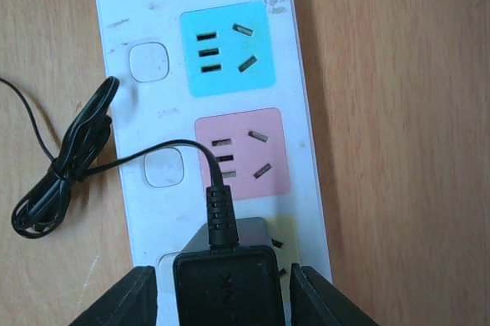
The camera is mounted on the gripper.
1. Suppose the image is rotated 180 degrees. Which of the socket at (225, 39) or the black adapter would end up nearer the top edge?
the black adapter
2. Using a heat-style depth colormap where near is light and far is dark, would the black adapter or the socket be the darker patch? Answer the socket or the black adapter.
the socket
